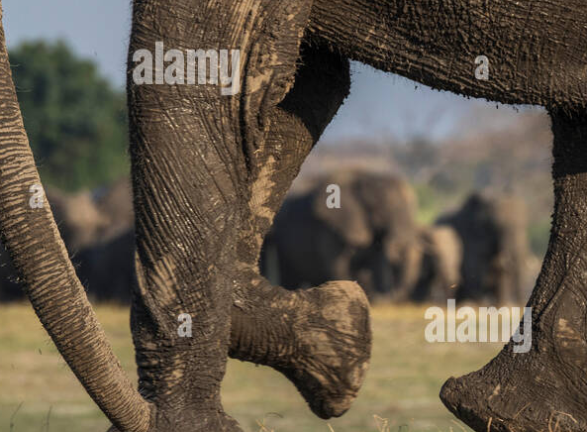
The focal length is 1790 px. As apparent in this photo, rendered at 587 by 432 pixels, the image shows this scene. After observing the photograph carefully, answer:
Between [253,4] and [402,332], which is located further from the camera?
[402,332]

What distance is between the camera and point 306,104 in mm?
8385

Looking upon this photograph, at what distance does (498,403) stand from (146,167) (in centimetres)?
221

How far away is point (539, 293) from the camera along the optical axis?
866cm

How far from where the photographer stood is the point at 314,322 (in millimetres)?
8035

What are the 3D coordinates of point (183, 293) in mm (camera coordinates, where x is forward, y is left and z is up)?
(7356, 450, -318)

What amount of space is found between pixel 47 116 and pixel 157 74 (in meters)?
49.6

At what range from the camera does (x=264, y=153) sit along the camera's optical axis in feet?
27.2

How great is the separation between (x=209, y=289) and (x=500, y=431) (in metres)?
1.85

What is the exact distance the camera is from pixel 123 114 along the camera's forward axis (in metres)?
9.31

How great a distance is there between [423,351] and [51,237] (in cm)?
1858

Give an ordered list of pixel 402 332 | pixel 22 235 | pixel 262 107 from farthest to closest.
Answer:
pixel 402 332 → pixel 262 107 → pixel 22 235

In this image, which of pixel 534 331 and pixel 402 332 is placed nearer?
pixel 534 331

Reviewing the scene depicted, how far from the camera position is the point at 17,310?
33092 mm

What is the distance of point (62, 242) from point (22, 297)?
28.2 meters

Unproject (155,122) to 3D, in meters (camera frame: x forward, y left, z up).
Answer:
(7.23, 0.56, 0.38)

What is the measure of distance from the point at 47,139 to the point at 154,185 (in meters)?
48.1

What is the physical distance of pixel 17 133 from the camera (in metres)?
6.40

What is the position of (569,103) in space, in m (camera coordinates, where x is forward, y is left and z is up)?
(7.69, -1.17, 0.48)

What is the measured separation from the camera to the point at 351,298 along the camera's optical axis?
8.17 m

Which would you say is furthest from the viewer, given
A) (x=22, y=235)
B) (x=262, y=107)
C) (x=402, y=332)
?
(x=402, y=332)

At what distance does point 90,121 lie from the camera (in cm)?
5676

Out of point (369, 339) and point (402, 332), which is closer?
point (369, 339)
